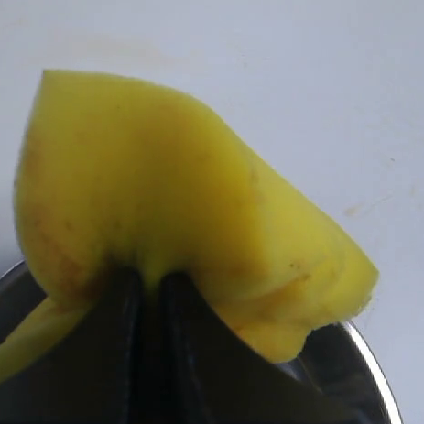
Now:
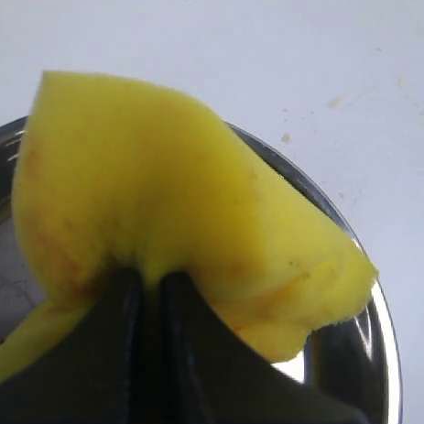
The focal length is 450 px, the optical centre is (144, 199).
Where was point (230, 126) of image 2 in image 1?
hidden
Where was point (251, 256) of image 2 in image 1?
moved
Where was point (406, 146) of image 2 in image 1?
[420, 250]
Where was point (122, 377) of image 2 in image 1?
on the gripper
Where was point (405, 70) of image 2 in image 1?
[418, 175]
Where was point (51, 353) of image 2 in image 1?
on the gripper
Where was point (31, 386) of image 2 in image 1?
on the gripper
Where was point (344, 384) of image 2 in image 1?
out of view
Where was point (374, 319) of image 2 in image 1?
out of view
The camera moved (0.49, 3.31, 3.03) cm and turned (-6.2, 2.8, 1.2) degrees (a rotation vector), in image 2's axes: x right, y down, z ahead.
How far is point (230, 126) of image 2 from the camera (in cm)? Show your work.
Same point in image 1: hidden, so can't triangulate
Depth ≈ 29.1 cm
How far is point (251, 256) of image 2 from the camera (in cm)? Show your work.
Same point in image 1: it moved, so can't triangulate
Depth ≈ 13.0 cm
